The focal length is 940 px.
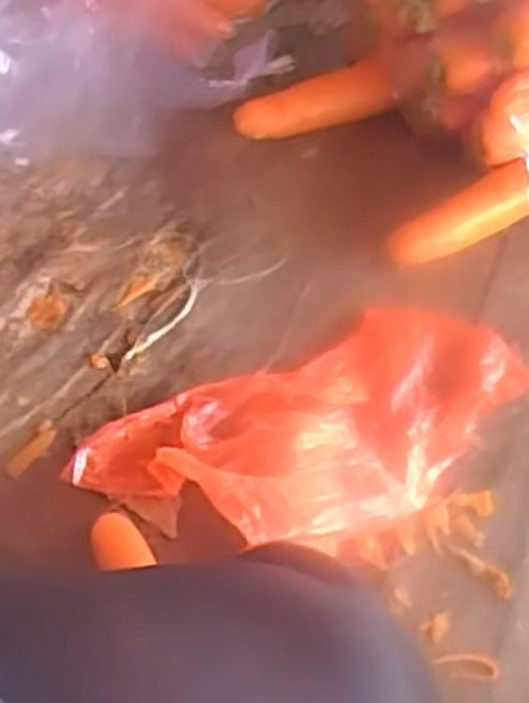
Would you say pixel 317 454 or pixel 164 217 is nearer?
pixel 317 454

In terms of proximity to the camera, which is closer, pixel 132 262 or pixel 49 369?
pixel 49 369

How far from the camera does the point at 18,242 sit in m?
0.712

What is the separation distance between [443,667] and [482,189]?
0.355m

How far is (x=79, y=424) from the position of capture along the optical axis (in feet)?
1.999

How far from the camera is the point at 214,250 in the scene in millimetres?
699

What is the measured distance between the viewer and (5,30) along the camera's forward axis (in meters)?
0.728

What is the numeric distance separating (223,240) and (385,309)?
13.2cm

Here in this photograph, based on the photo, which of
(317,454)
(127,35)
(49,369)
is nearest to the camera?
(317,454)

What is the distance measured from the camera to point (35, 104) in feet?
2.490

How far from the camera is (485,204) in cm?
69.1

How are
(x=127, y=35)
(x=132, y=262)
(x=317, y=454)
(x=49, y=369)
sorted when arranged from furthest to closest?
1. (x=127, y=35)
2. (x=132, y=262)
3. (x=49, y=369)
4. (x=317, y=454)

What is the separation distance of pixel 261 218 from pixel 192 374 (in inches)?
6.49

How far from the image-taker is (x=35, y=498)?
571mm

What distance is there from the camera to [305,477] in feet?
1.667

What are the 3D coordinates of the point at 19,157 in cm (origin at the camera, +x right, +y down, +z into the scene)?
(-19.6, -15.7, 76.8)

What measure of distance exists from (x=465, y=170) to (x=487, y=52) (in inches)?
3.96

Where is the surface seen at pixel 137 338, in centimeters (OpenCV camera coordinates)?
(-8.5, -1.0, 65.0)

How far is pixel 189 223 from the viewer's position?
28.49 inches

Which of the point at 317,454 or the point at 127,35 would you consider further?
the point at 127,35

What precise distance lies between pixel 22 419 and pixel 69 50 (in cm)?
31.2

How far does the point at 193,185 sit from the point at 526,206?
0.866 feet

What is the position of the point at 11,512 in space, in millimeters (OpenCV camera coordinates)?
(-143, 90, 569)
